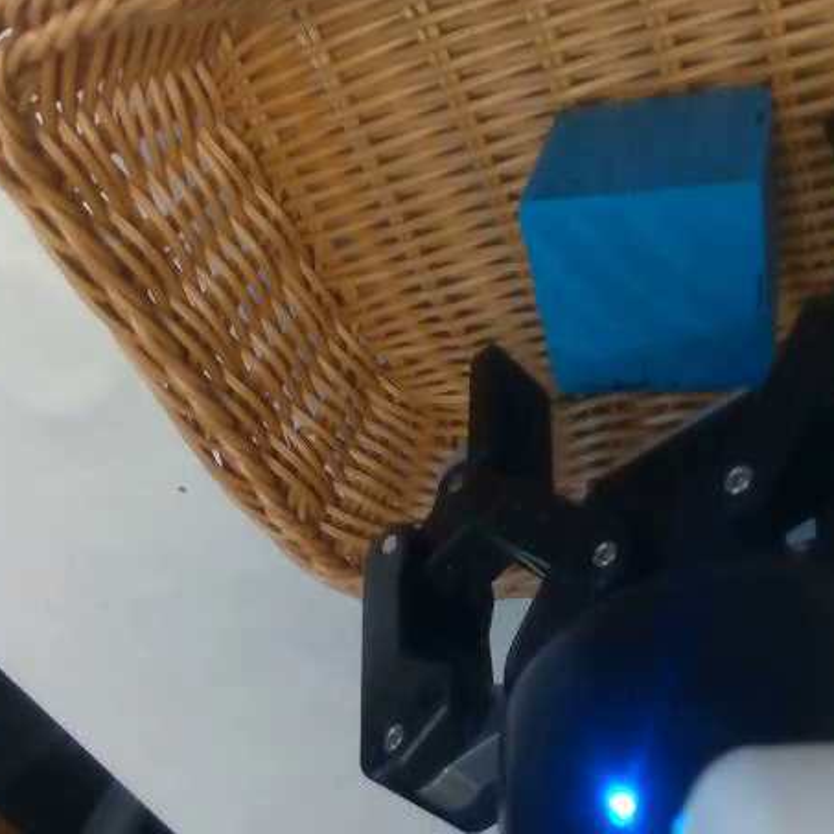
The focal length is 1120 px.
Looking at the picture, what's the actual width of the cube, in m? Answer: approx. 0.050 metres
